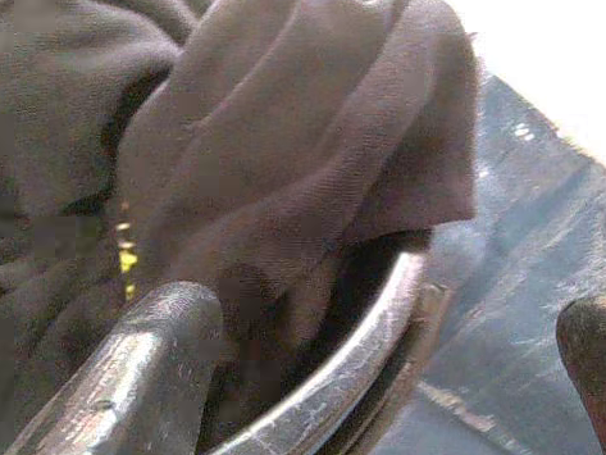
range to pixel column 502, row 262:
34.0 centimetres
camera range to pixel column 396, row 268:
12.6 centimetres
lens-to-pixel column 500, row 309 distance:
35.4 centimetres
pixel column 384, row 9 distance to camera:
15.5 centimetres
